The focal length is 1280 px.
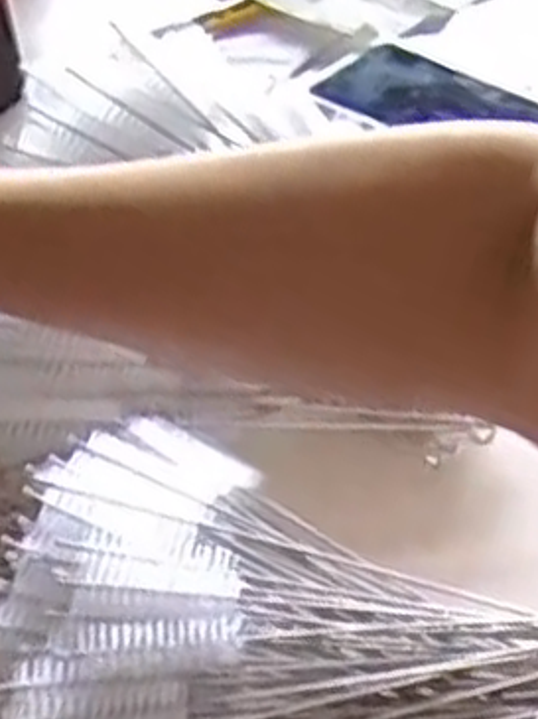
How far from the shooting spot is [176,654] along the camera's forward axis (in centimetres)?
38.1

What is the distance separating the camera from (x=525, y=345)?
1.077 ft

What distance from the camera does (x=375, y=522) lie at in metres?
0.506

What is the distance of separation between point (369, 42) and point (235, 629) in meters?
0.444

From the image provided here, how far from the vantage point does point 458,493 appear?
49.3 cm

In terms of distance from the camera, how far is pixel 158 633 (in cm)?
38.2

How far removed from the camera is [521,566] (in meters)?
0.476

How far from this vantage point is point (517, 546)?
0.477 meters

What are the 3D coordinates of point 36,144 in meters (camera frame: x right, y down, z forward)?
(-0.098, -0.091, 0.545)

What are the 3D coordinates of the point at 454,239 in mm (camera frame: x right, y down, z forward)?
(47, -31, 322)

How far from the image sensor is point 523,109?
70.5cm

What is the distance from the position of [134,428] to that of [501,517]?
14.2 cm

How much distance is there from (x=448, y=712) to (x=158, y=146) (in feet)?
0.919

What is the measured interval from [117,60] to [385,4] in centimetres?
28.4

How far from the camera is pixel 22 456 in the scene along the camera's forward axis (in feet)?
1.650

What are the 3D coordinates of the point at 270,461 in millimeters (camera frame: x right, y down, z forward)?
(1, 42, 525)
